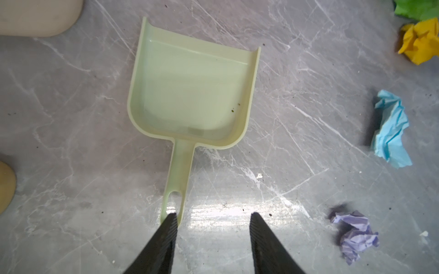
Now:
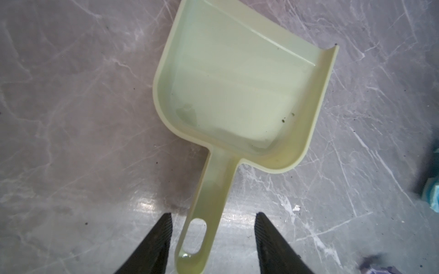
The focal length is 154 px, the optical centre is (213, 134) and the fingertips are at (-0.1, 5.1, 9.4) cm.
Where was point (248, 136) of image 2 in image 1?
[207, 128]
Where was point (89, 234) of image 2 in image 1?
[106, 220]
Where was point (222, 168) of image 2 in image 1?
[184, 153]
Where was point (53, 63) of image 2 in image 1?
[65, 108]
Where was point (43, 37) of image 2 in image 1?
[56, 92]
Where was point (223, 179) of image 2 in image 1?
[185, 160]
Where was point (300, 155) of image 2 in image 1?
[243, 130]
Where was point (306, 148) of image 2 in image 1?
[249, 124]
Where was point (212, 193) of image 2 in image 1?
[179, 171]
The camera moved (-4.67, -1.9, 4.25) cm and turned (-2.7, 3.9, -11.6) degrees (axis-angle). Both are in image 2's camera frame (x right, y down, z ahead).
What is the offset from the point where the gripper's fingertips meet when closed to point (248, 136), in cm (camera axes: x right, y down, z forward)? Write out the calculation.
In image 1: (207, 128)
Lens distortion: small
Corrected for the turn = (207, 128) rotated by (2.7, -3.9, 11.6) degrees = (199, 119)
Parallax in x = 199 - 248 = -49 px
Pixels from centre = 199 - 213 = -14 px
Depth = (focal length * move right - pixels from centre * move ahead) / parallax = (154 * (-4.67) - (-14) * 4.25) / (-49) = (-719.18 - (-59.5)) / (-49) = -659.68 / (-49) = 13.5 cm
Right of the camera = (x - centre x) * depth / focal length = (248 - 213) * 13.5 / 154 = 3.1 cm
Down from the camera = (y - centre y) * depth / focal length = (136 - 134) * 13.5 / 154 = 0.2 cm
Offset = (right, down, depth) - fingertips = (3.1, 0.2, 13.5) - (-0.1, 5.1, 9.4) = (3.2, -4.9, 4.1) cm
Between the fingers? no
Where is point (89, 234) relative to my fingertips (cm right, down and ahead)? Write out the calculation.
In image 1: (106, 220)
Lens distortion: small
Corrected for the turn = (106, 220) rotated by (2.7, -3.9, 11.6) degrees = (77, 190)
Parallax in y = 190 - 234 = -44 px
Pixels from centre = 190 - 134 = 56 px
Depth = (focal length * move down - pixels from centre * move ahead) / parallax = (154 * (-1.9) - 56 * 4.25) / (-44) = (-292.6 - 238) / (-44) = -530.6 / (-44) = 12.1 cm
Right of the camera ~ -9.8 cm
Down from the camera ~ 7.4 cm
Offset = (right, down, depth) - fingertips = (-9.8, 7.4, 12.1) - (-0.1, 5.1, 9.4) = (-9.7, 2.3, 2.7) cm
Between the fingers? no
